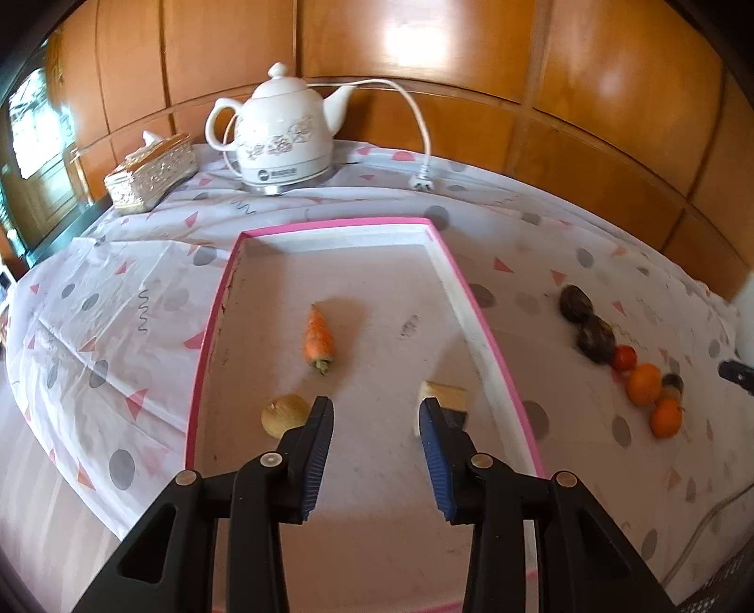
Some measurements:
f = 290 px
Query: Where along the depth axis is the yellowish round fruit, counting from the camera (inches)?
Result: Approx. 5.9 inches.
Query: Where along the depth axis is the short carrot, counting from the camera (inches)?
Result: Approx. 7.4 inches.
Query: Where along the depth axis is the decorated tissue box, counting from the camera (inches)?
Result: Approx. 13.6 inches.
Query: Where along the depth axis is the white electric kettle, counting from the camera (inches)?
Result: Approx. 12.2 inches.
Query: Estimate the short carrot's real width, not how big it looks in the image. (in inches)
Result: Approx. 0.8 inches.
